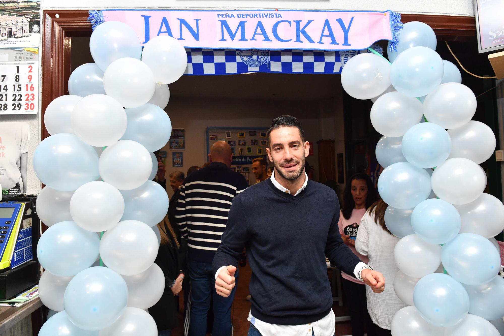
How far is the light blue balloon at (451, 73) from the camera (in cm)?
193.2
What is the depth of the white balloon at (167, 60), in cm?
168.1
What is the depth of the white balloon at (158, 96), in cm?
184.7
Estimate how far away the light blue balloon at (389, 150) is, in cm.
193.4
